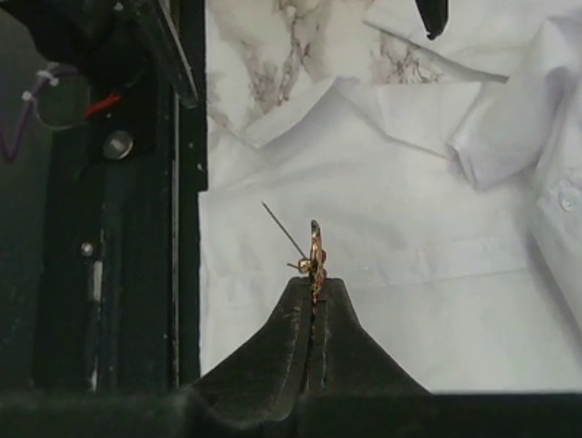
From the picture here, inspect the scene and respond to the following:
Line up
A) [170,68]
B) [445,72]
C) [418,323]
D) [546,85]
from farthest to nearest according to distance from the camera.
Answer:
[445,72] > [418,323] > [546,85] > [170,68]

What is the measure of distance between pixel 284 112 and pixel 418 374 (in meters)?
0.241

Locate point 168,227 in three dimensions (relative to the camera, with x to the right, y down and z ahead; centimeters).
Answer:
(-10.5, 0.8, 51.0)

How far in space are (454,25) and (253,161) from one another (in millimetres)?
210

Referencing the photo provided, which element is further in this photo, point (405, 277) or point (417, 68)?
point (417, 68)

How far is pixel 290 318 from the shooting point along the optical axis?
0.113 meters

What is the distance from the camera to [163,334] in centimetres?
47.3

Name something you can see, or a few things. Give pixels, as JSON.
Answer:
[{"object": "brooch", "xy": [316, 258]}]

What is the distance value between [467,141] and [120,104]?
13.27 inches

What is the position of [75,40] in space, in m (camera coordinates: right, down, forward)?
(-0.179, -0.149, 0.495)

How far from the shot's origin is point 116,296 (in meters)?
0.498

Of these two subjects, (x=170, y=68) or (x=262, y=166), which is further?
(x=262, y=166)

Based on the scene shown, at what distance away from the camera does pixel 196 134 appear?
0.539m

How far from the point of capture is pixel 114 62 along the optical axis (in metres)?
0.542

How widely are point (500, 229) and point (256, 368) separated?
35.9 centimetres

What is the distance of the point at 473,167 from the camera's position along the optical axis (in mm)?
415

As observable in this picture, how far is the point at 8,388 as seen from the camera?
0.496 m

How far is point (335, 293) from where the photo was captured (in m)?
0.132
